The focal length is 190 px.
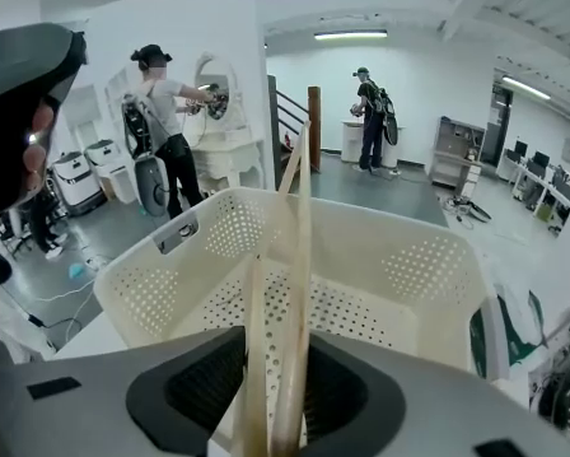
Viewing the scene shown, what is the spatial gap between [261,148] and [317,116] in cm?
149.6

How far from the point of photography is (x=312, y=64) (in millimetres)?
3110

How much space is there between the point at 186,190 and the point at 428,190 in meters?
3.288

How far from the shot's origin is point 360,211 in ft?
0.803

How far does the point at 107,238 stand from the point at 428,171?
5.309 metres

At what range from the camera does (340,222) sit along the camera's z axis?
0.266 m

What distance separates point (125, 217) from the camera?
2.103 meters

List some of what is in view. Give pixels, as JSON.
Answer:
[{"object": "container", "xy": [177, 271]}]

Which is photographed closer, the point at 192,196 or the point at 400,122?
the point at 192,196

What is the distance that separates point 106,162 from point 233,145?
113.71 inches

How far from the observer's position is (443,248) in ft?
0.677

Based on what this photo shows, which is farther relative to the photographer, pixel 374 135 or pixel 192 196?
pixel 374 135

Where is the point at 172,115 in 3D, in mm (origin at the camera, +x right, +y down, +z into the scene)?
(-757, -790, 1083)

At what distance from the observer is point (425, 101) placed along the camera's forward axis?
269.4cm

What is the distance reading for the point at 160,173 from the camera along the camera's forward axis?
1.156 meters

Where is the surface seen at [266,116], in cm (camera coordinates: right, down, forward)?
(-14.7, -97.8, 153.9)

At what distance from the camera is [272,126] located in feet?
5.460

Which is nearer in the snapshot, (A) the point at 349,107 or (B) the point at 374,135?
(B) the point at 374,135
